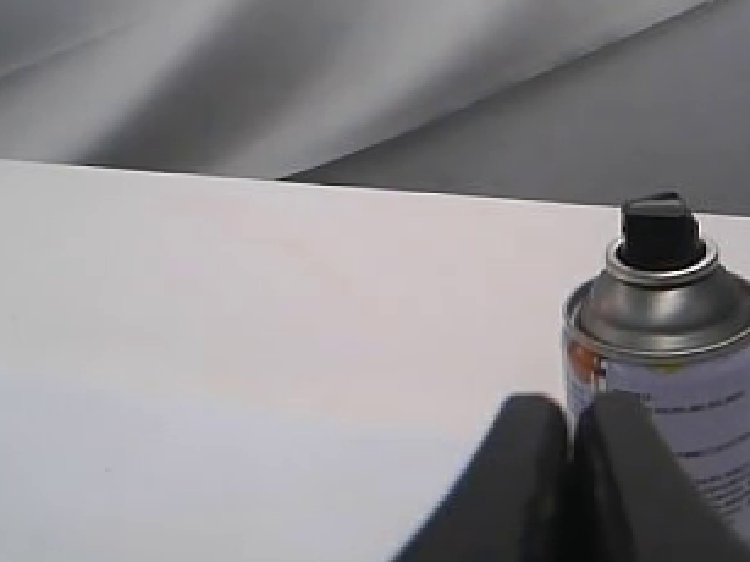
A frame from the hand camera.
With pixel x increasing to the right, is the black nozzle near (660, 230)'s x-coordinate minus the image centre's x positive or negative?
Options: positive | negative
positive
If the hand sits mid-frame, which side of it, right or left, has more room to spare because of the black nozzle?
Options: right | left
left
